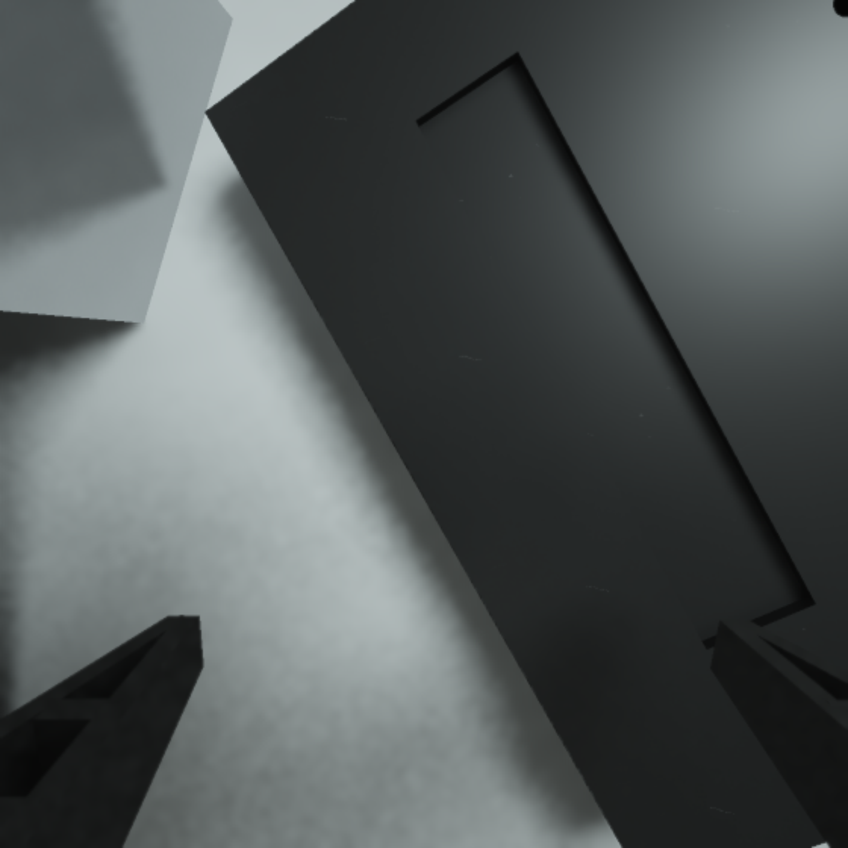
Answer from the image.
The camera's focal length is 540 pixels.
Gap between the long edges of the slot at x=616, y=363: 22 mm
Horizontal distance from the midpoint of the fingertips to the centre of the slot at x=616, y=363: 49 mm
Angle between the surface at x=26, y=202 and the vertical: 0 deg
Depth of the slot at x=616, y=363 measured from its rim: 3 mm
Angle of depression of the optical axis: 79 deg
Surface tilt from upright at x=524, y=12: 90 deg
